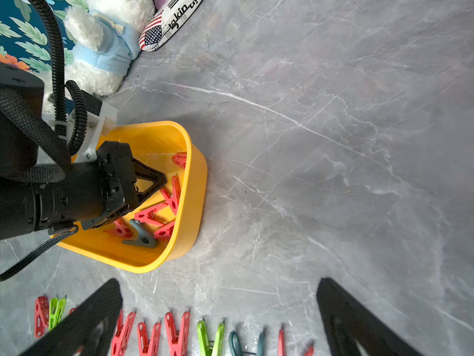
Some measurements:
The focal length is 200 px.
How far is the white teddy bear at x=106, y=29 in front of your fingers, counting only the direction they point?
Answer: Approx. 13.6 inches.
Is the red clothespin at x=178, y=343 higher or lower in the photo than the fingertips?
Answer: In the photo, the red clothespin at x=178, y=343 appears lower than the fingertips.
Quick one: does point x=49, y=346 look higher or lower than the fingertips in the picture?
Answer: Point x=49, y=346 is lower in the picture.
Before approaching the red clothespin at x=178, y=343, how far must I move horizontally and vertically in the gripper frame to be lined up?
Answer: Go 1.6 inches left and 6.6 inches down.
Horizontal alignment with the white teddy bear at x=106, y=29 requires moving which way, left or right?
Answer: Pretty sure it's left.
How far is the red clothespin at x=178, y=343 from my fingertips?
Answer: About 7.2 inches.
